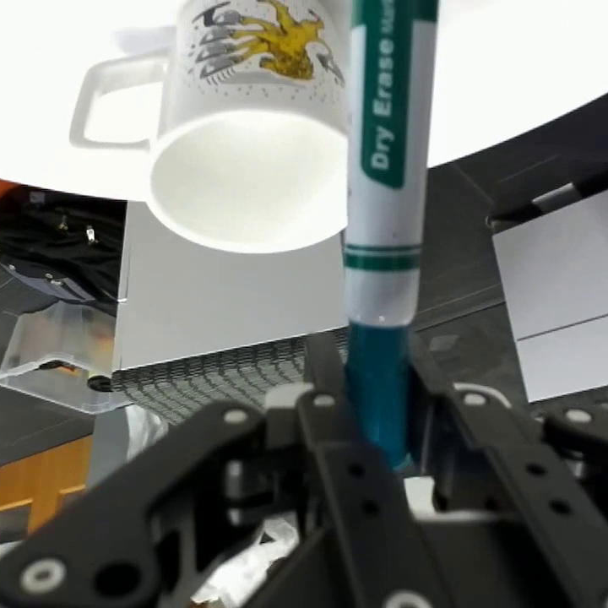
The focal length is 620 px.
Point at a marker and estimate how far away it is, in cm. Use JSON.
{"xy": [392, 36], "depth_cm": 11.5}
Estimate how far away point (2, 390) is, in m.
2.968
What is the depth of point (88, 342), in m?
2.053
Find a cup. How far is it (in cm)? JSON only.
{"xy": [241, 150], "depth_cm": 28.3}
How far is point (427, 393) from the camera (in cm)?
13.4
